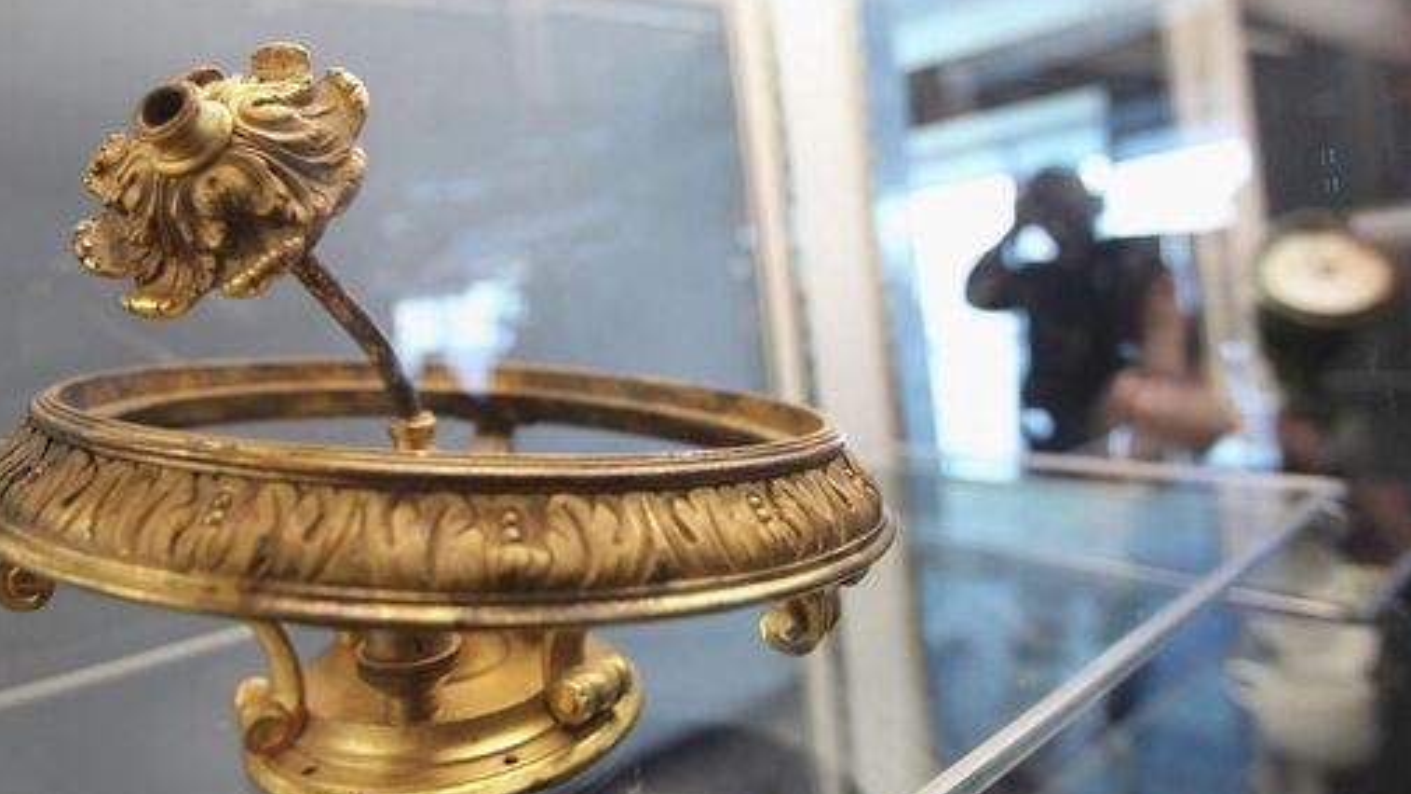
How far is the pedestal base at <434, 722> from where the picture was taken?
32.7 cm.
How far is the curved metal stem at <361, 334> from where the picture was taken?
33.3 cm.
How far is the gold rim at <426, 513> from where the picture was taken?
24.3 cm.
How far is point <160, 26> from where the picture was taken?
43.9 cm.
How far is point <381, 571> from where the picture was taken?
23.6 cm.
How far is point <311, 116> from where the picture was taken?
27.2 cm.
